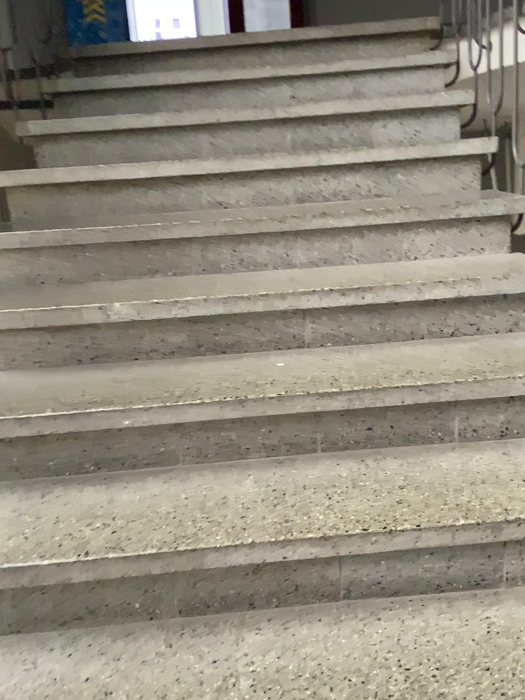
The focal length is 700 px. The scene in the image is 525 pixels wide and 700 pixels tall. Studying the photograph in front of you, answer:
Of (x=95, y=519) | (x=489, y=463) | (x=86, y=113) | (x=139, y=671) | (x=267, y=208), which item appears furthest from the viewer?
(x=86, y=113)

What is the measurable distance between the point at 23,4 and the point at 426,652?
2755mm

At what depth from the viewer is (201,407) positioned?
1492 mm

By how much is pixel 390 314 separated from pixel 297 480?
548mm

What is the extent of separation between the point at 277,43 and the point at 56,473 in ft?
6.74

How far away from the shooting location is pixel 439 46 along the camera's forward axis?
2.66m

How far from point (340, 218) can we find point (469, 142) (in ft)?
1.92

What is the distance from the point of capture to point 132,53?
9.79ft

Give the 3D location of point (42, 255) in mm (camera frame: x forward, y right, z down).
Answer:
(2094, -649, -280)

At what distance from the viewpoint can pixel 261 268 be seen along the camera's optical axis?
1.94 meters

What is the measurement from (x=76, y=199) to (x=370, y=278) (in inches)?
43.0

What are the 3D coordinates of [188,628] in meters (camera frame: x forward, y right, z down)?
(1.26, -0.13, 0.50)

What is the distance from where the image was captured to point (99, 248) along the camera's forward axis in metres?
2.11

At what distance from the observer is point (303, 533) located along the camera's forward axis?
126 centimetres

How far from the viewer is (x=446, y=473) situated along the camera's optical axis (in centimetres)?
143

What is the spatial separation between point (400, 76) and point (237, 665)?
2138 mm

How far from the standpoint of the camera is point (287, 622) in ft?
4.15

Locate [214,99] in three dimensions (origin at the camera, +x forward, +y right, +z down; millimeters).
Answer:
(2730, -184, -971)

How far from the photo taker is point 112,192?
230cm

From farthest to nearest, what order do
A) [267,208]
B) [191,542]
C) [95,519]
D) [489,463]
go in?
[267,208] > [489,463] > [95,519] > [191,542]

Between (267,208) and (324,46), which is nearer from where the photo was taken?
(267,208)

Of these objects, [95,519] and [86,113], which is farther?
[86,113]

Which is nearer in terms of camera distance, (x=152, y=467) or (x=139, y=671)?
(x=139, y=671)
